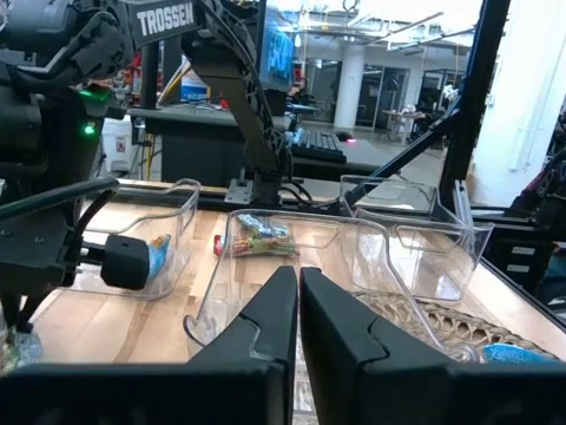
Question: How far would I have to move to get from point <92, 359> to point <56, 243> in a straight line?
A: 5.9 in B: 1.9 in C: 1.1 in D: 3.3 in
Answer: A

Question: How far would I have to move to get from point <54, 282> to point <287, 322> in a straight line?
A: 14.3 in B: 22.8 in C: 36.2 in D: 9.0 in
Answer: D

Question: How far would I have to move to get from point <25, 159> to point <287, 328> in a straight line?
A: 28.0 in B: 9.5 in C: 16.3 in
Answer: B

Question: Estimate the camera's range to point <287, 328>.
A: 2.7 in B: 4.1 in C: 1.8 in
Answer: A

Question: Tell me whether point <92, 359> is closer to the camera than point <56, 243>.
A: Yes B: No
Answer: B

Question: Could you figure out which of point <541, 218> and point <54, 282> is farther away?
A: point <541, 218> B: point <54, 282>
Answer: A

